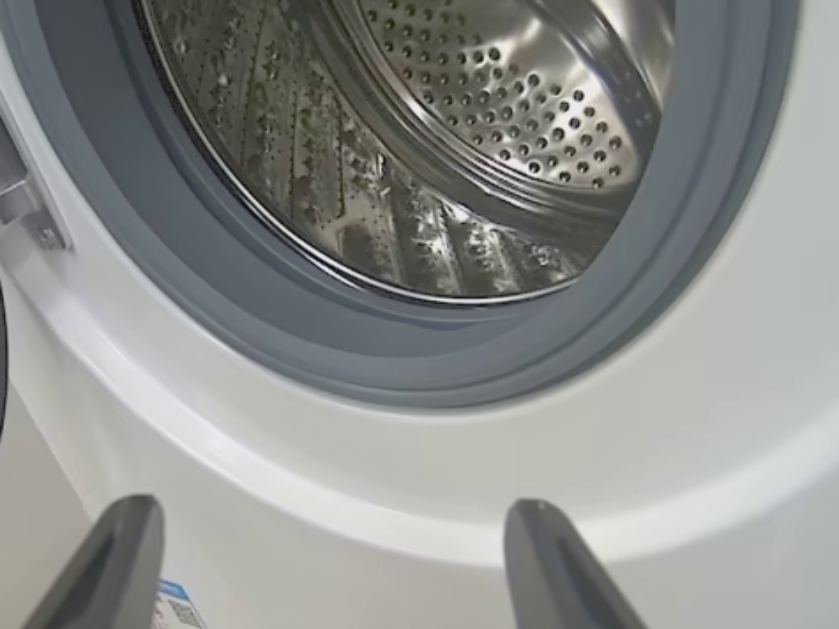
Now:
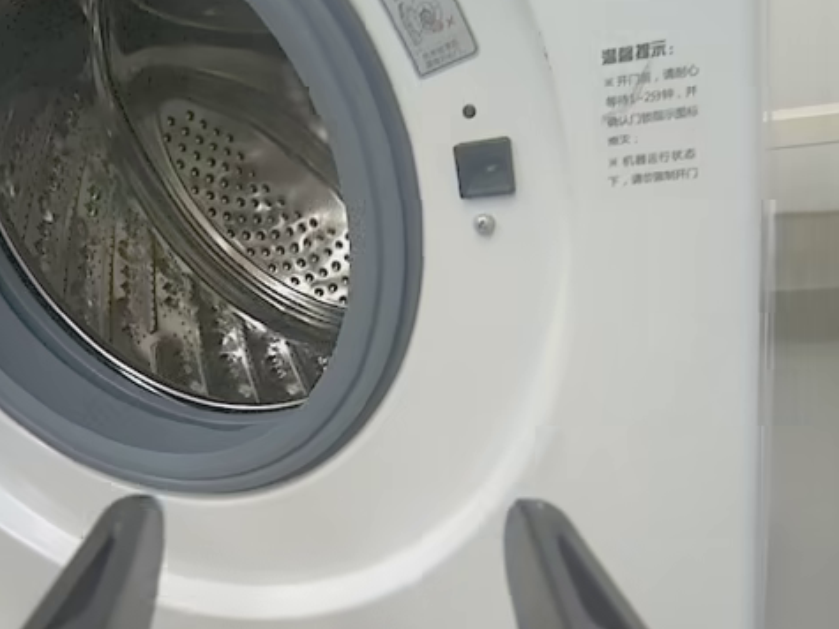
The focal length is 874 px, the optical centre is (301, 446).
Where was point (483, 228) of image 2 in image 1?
out of view
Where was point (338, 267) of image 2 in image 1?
[561, 135]
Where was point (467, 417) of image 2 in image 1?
[828, 307]
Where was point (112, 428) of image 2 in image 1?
[305, 326]
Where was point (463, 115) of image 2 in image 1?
out of view
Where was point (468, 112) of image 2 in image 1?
out of view
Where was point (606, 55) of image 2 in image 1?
out of view
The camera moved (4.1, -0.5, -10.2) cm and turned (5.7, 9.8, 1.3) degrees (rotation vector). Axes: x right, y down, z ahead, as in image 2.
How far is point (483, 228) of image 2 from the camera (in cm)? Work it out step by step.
In image 1: out of view, so can't triangulate
Estimated depth ≈ 35.3 cm
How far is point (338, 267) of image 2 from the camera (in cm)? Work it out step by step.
In image 1: (561, 135)
Lens distortion: small
With the camera's turn undone = (561, 135) rotated by (-5.7, -9.8, -1.3) degrees = (394, 235)
Shift in x = 394 - 338 = 56 px
Pixels from centre = 394 - 301 = 93 px
Depth = (focal length × move right - pixels from centre × move ahead) / shift = (874 × 4.1 - 93 × (-10.2)) / 56 = (3583.4 - (-948.6)) / 56 = 4532 / 56 = 80.9 cm
